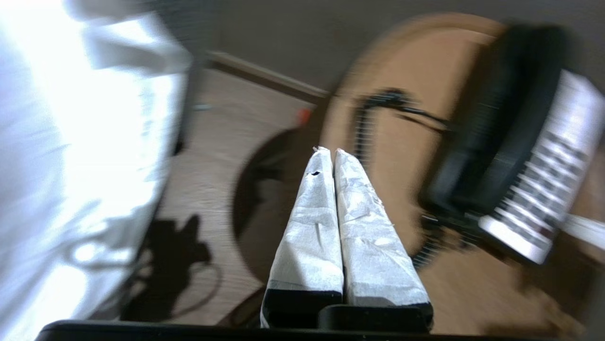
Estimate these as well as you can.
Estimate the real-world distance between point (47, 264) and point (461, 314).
365 mm.
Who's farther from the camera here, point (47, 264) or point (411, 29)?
Point (411, 29).
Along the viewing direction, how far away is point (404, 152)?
322 mm.
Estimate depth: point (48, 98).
175 mm.
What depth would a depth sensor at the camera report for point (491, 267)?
344 mm.
